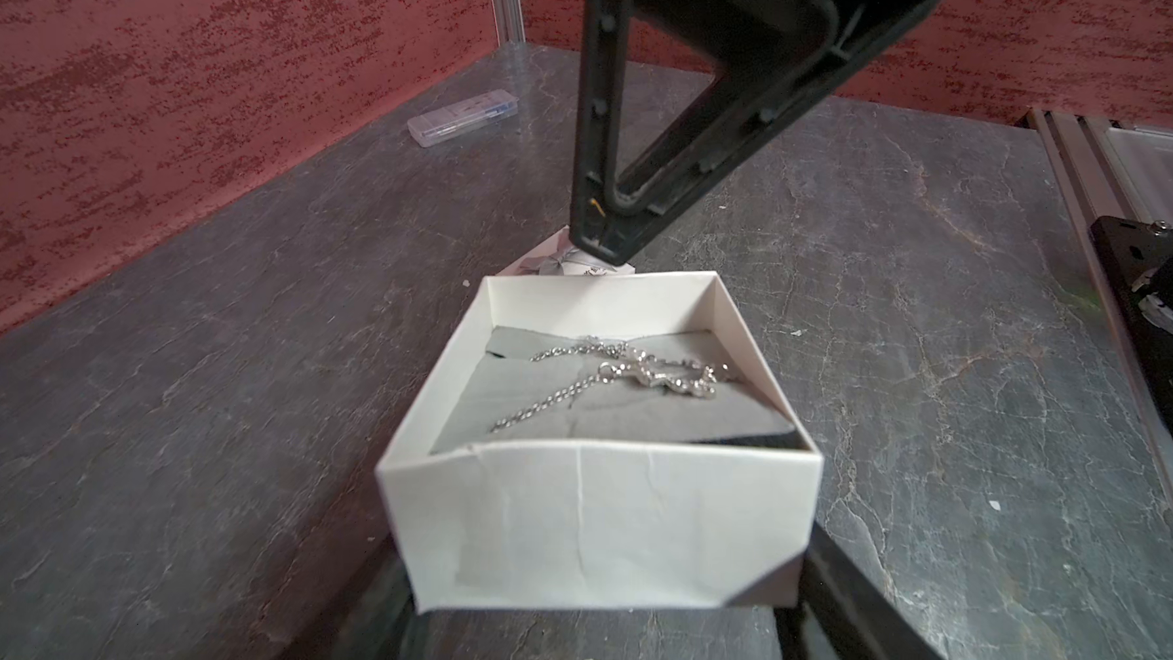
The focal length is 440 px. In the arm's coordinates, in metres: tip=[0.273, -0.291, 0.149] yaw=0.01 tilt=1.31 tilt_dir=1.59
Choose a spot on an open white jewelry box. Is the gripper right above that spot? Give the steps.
Open white jewelry box: pixel (590, 525)
Spot straight below the gripper: (601, 518)
Error right in the image ≈ -0.001 m
Error up in the image ≈ -0.010 m
Image right, in the arm's axes = (cos(yaw), sin(yaw)) = (cos(0.01), sin(0.01)) = (1.000, 0.010)
Image up, in the arm's axes = (-sin(yaw), cos(yaw)) = (-0.010, 1.000)
Move = error right × image right + error up × image up = -0.001 × (1.000, 0.010) + (-0.010) × (-0.010, 1.000) = (-0.001, -0.010) m
Goal = tip + move = (0.273, -0.291) + (-0.001, -0.010) = (0.272, -0.301) m
Length of the move = √((-0.001)² + (-0.010)²) = 0.010 m
Lined up (within 0.02 m)? 0.010 < 0.02, so yes
